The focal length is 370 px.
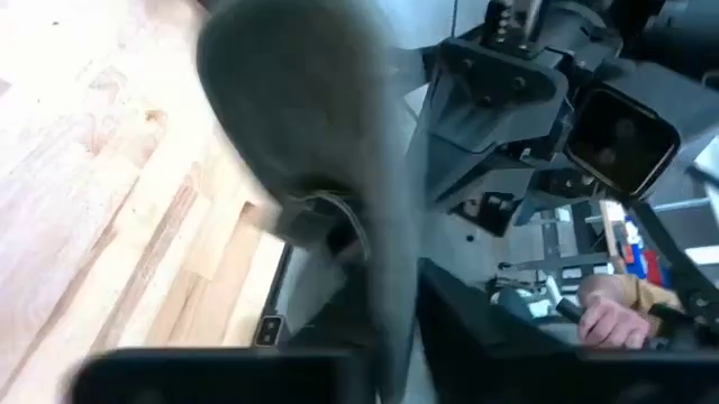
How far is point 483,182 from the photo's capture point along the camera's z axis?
0.17m

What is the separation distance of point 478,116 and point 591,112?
6.2 cm

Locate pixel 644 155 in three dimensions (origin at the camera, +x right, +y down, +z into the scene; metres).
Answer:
(0.130, -0.023, 0.166)

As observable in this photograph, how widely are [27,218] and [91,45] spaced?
0.23 metres

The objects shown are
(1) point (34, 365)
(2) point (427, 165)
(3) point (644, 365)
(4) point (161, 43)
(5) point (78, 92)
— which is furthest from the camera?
(4) point (161, 43)

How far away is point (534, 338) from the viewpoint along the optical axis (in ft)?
0.20

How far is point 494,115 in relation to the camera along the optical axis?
15.7cm

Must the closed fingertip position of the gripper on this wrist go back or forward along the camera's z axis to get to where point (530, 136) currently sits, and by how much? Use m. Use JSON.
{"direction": "forward", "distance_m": 0.047}

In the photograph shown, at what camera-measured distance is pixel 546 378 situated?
0.135ft

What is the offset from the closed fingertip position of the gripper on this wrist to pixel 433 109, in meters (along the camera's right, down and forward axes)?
(0.021, -0.061, 0.050)

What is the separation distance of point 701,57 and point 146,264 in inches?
20.21

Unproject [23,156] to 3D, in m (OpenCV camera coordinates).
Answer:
(-0.344, -0.050, 0.365)

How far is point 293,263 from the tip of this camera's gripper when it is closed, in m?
0.52

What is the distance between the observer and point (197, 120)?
53.0 cm

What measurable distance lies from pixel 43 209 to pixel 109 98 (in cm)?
15.7

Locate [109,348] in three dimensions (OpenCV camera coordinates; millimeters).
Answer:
(-270, 153, 384)

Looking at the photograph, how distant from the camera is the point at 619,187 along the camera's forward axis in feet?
0.58

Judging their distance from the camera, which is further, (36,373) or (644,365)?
(36,373)

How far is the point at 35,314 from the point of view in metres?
0.34

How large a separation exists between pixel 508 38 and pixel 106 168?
1.477 ft

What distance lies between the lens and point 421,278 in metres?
0.09

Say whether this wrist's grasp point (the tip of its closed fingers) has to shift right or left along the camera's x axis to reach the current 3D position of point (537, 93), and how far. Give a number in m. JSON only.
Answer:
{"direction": "right", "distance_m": 0.061}

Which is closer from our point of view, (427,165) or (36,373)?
(427,165)

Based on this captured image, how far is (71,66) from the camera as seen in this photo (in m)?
0.42

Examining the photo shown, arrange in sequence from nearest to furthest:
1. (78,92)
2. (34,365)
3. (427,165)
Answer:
1. (427,165)
2. (34,365)
3. (78,92)

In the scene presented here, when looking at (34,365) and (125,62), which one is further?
(125,62)

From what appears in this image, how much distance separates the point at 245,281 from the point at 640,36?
50.4 cm
